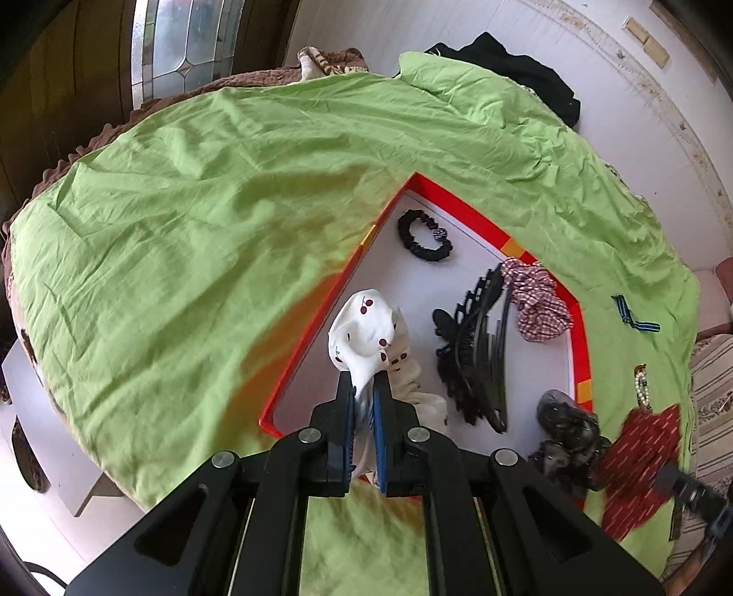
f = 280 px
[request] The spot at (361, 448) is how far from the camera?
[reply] 10.2 centimeters.
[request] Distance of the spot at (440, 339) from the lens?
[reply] 20.1 centimeters.
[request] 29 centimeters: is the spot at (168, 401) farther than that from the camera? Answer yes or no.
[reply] No.
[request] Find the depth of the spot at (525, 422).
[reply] 19.3 centimeters.
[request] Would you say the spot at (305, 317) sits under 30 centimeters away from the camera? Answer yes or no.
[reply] Yes.
